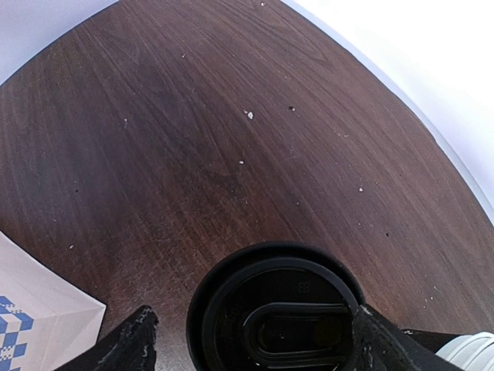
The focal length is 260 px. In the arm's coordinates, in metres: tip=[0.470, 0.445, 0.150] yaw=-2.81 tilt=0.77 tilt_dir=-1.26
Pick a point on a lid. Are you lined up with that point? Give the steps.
Lid: at (274, 310)
Spot straight below the gripper: (254, 319)
Gap right in the picture ≈ 0.009 m
Gap up in the picture ≈ 0.004 m
Picture right, in the arm's axes = (cos(yaw), sin(yaw)) = (cos(-2.81), sin(-2.81)) = (-0.946, -0.326)
Picture up, in the arm's axes = (-sin(yaw), cos(yaw)) = (0.326, -0.946)
Move = gap right × picture right + gap up × picture up = 0.009 × (-0.946, -0.326) + 0.004 × (0.326, -0.946) = (-0.007, -0.007) m
Goal = tip + move = (0.470, 0.445) + (-0.007, -0.007) = (0.463, 0.438) m
Length of the move = √((-0.007)² + (-0.007)²) = 0.010 m
Lined up (within 0.02 m)? 0.010 < 0.02, so yes
